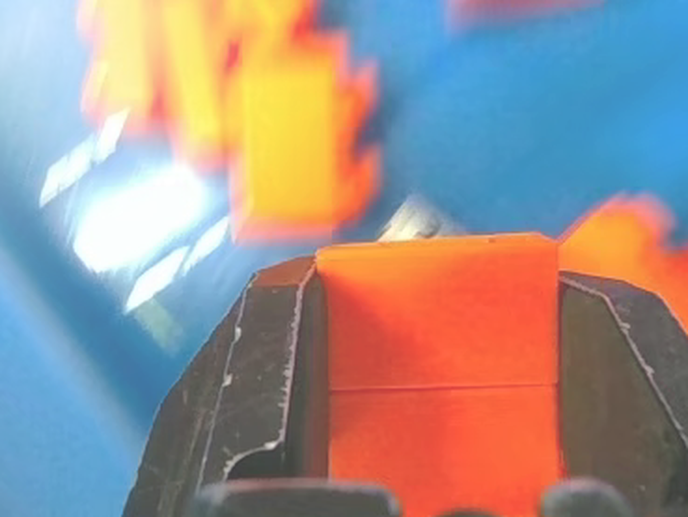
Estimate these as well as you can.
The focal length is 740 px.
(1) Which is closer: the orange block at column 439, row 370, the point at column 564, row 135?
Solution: the orange block at column 439, row 370
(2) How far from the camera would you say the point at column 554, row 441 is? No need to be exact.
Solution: 4 inches
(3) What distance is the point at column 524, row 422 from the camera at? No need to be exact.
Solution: 4 inches
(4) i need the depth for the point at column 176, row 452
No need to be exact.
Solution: 3 inches
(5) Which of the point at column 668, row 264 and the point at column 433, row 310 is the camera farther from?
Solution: the point at column 668, row 264
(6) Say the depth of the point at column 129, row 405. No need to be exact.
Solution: 5 inches
